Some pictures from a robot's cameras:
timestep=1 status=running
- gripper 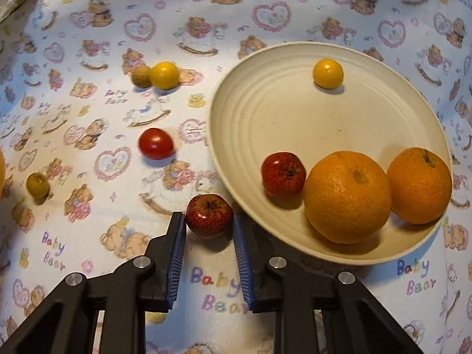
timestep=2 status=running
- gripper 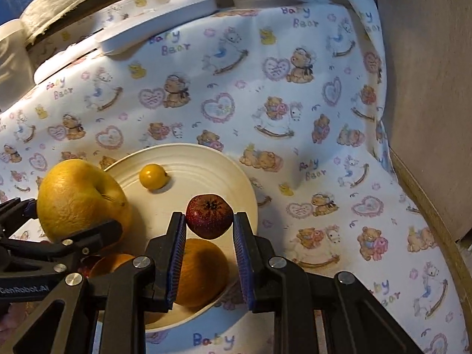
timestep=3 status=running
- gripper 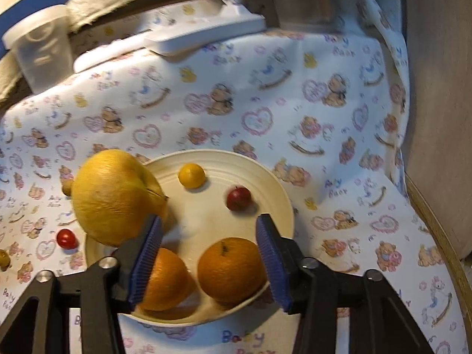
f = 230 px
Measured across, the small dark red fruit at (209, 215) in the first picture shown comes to 2.6 cm.
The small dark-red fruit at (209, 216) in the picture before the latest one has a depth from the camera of 11.8 cm.
